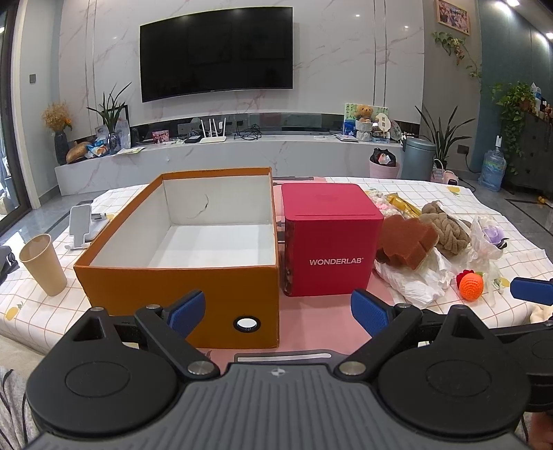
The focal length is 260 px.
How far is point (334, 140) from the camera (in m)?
1.778
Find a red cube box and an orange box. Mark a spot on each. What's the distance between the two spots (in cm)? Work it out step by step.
Red cube box: pixel (333, 225), depth ≈ 27.9 cm
Orange box: pixel (202, 230), depth ≈ 47.5 cm
Difference across the image ≈ 20.1 cm
Depth difference = 47.5 - 27.9 = 19.6 cm
Distance = √(difference across the image² + depth difference²) = √(20.1² + 19.6²) = 28.1 cm
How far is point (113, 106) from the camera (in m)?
1.586
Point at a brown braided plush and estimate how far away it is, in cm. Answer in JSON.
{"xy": [453, 241], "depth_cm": 36.0}
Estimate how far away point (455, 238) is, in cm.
35.9
